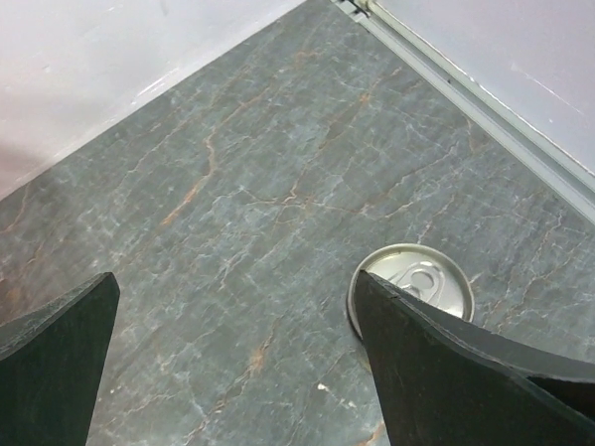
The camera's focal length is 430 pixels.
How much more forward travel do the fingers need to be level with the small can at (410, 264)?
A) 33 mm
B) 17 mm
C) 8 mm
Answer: A
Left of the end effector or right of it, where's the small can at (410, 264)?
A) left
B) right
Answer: B
